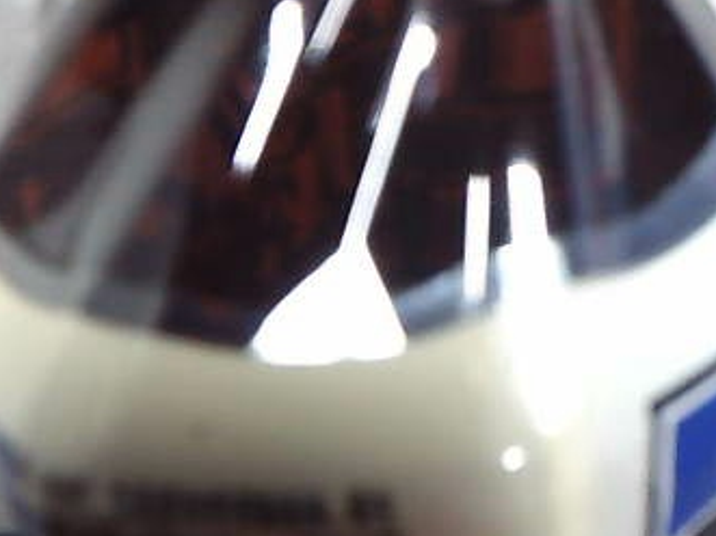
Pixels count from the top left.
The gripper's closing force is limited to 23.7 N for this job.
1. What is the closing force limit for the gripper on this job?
23.7 N
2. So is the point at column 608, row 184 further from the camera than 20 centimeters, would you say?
No.
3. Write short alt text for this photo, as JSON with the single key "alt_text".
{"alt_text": "Blurry close-up of a shiny, dark and cream-coloured surface with bright white reflections and a patch of blue at the right edge"}
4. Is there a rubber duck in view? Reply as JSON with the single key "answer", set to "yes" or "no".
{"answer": "no"}
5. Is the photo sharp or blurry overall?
Blurry overall
